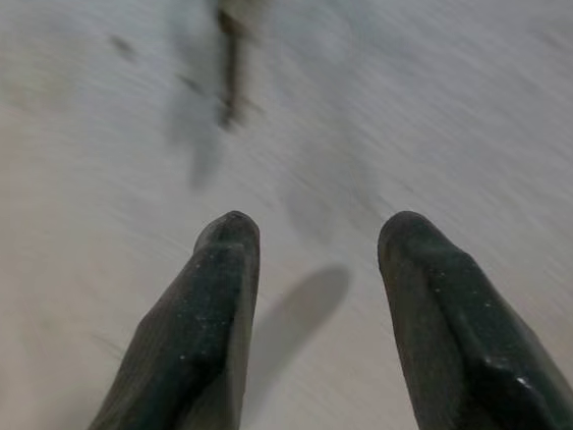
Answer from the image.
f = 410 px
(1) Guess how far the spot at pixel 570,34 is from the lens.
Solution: Roughly 9.3cm from the viewpoint.
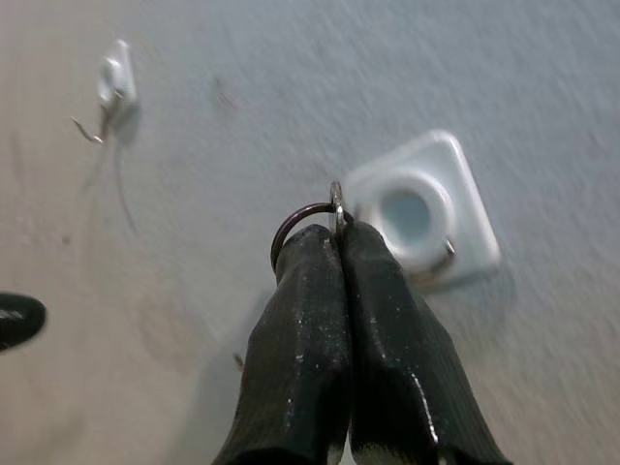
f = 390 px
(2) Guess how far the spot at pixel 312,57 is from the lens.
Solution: Roughly 14.8cm from the viewpoint.
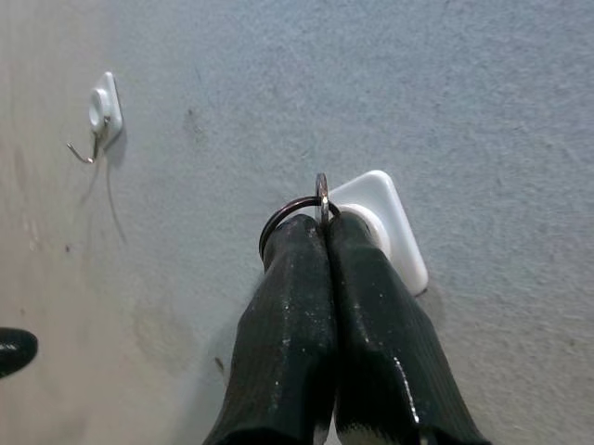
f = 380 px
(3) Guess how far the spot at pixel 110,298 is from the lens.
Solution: Roughly 30.0cm from the viewpoint.
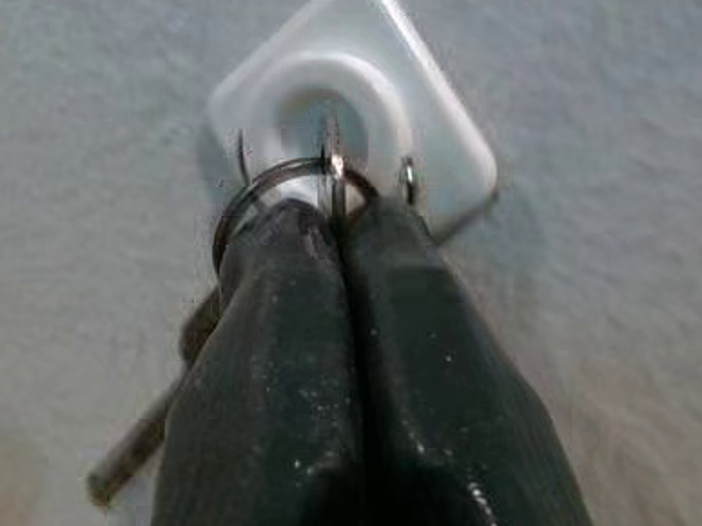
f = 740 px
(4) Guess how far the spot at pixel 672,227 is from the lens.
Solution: Roughly 10.6cm from the viewpoint.
